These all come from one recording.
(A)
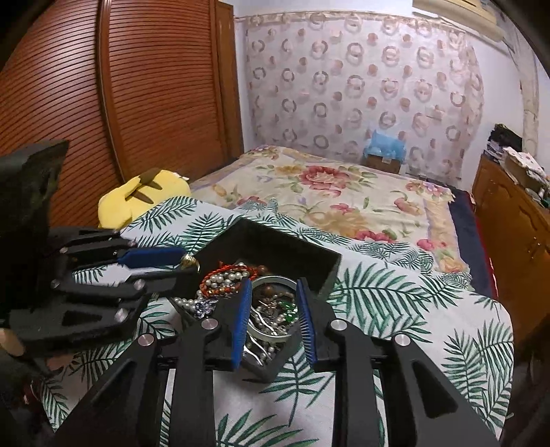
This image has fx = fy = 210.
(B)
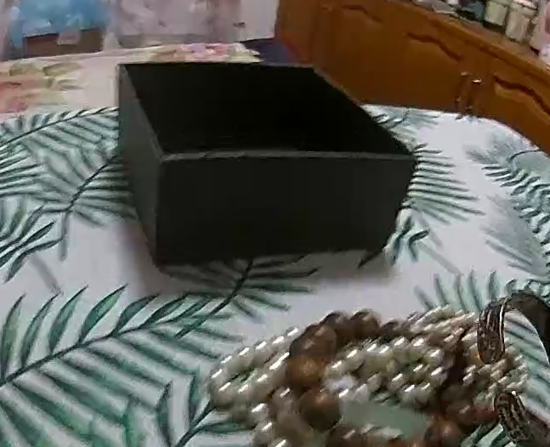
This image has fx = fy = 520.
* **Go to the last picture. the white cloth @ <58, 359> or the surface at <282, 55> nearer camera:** The white cloth @ <58, 359>.
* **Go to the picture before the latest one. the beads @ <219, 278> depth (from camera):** 8.8 inches.
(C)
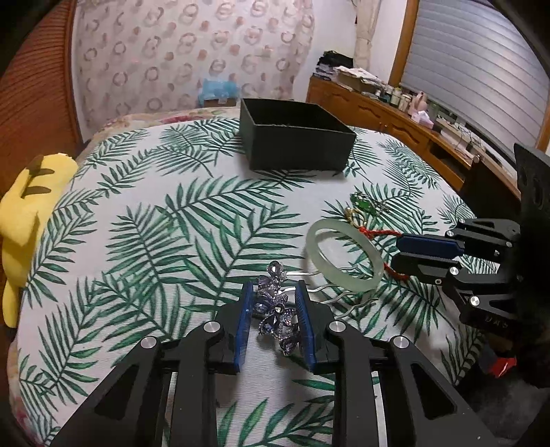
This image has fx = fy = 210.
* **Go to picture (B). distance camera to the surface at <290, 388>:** 6.5 inches.
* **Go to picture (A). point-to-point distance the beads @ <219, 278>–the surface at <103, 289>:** 5.5 inches.
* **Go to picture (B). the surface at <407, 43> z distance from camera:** 67.3 inches.
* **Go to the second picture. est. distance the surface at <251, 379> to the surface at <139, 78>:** 7.7 inches.
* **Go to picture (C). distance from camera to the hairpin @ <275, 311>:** 4.7 inches.
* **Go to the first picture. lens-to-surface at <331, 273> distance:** 6.9 inches.
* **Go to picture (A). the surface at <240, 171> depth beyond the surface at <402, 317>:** 36.1 inches.
